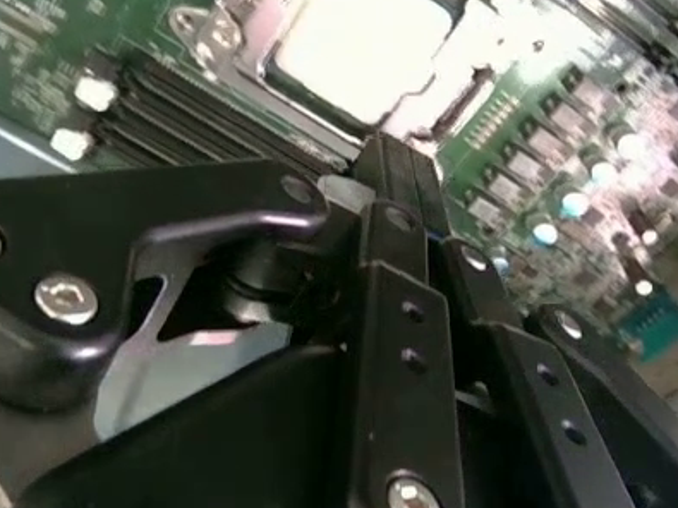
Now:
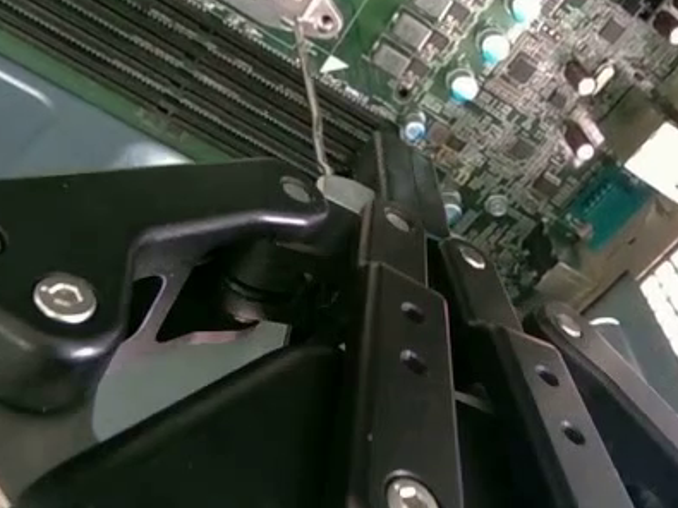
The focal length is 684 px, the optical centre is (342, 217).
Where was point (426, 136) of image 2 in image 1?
[508, 267]
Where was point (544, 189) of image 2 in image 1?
[602, 309]
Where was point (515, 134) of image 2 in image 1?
[581, 266]
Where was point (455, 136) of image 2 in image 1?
[530, 266]
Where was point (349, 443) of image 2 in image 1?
on the gripper
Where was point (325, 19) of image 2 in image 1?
hidden
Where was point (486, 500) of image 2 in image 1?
on the gripper
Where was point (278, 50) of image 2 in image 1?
hidden
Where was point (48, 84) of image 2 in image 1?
hidden
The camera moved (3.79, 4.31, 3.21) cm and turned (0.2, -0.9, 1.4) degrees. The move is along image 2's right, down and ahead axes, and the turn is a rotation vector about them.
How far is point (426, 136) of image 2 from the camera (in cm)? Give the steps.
Same point in image 1: (508, 267)
Lens distortion: small
With the camera's turn undone = (508, 267) rotated by (-0.2, 0.9, -1.4) degrees = (521, 265)
Disparity in y = 265 - 136 = 129 px
Pixels from centre = 265 - 217 = 48 px
Depth = (focal length · move down - pixels from centre · move ahead) / disparity = (684 · 4.31 - 48 · 3.21) / 129 = (2948.04 - 154.08) / 129 = 2793.96 / 129 = 21.7 cm
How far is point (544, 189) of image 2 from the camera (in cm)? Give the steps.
Same point in image 1: (602, 309)
Lens distortion: small
With the camera's turn undone = (602, 309) rotated by (-0.2, 0.9, -1.4) degrees = (617, 305)
Disparity in y = 305 - 189 = 116 px
Pixels from centre = 305 - 217 = 88 px
Depth = (focal length · move down - pixels from centre · move ahead) / disparity = (684 · 4.31 - 88 · 3.21) / 116 = (2948.04 - 282.48) / 116 = 2665.56 / 116 = 23.0 cm
